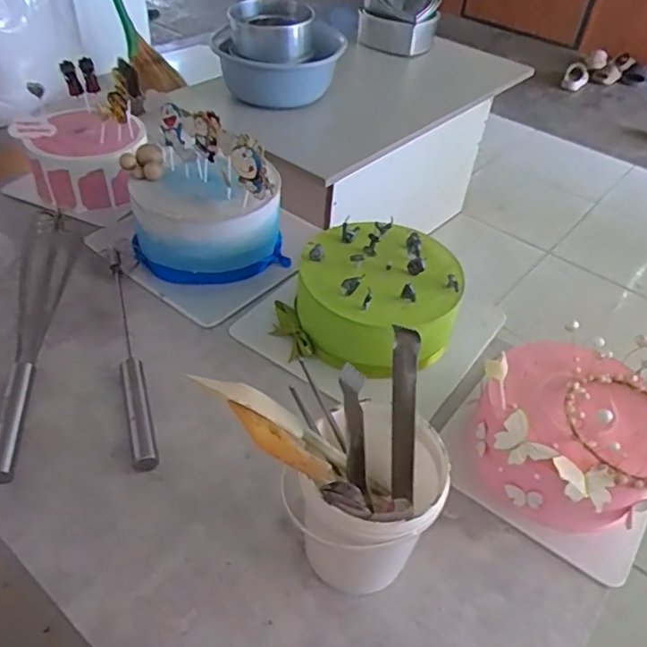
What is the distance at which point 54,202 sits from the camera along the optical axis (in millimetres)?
860

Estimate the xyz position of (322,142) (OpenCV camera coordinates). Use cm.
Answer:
(-0.4, -50.2, 158.8)

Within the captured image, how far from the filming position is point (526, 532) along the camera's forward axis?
54.9 centimetres

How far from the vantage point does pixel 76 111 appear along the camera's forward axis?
0.926m

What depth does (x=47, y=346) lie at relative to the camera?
691 mm

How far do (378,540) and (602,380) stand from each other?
314 millimetres

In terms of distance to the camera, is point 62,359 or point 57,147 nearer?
point 62,359

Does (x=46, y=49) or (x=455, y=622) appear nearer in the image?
(x=455, y=622)

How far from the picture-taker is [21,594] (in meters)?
0.945

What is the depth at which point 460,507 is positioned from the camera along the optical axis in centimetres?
56.7

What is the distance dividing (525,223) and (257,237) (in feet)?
4.355

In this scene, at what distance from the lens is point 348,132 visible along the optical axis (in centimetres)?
158.5

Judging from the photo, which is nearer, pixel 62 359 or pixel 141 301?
pixel 62 359

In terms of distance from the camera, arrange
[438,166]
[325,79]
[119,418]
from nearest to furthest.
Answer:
[119,418] → [325,79] → [438,166]

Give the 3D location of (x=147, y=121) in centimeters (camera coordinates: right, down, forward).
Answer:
(-28.1, -32.4, 91.5)

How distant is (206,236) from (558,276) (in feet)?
4.072

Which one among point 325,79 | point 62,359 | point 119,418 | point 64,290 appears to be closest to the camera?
point 119,418

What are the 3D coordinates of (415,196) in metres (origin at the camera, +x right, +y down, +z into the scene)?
(0.235, -0.324, 1.455)

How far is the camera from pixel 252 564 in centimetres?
51.2

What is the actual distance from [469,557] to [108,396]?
401 millimetres

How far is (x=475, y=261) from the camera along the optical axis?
173.4 cm

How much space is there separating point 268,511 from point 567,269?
1.374 m

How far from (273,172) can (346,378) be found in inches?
17.61
